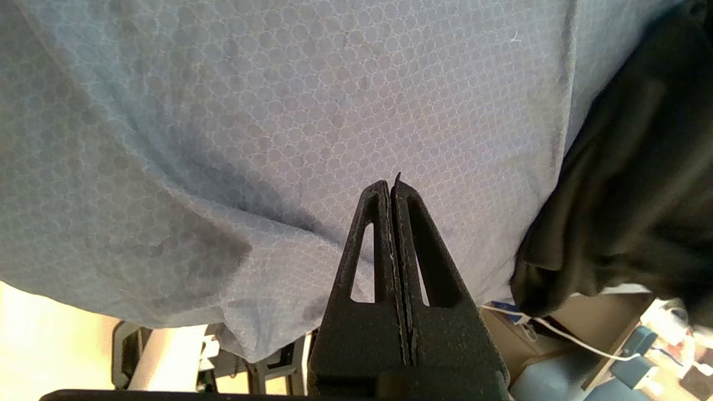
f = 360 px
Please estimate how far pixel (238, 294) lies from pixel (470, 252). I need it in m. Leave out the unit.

0.201

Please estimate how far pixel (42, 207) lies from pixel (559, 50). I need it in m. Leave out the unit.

0.311

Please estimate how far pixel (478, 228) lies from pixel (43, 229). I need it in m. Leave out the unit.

0.283

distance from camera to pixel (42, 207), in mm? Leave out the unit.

171

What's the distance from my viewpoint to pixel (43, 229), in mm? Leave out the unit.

176

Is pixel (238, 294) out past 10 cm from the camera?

yes

